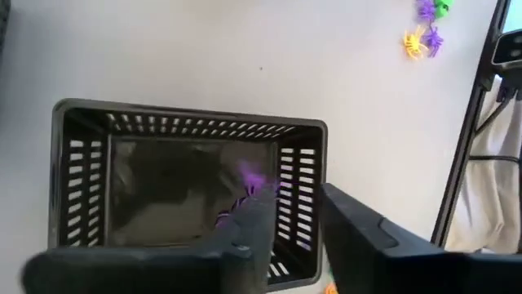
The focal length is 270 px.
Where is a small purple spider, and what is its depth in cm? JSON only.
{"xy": [432, 40], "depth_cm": 30.5}
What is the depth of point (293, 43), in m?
0.24
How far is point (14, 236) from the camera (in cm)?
16.5
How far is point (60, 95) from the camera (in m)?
0.17
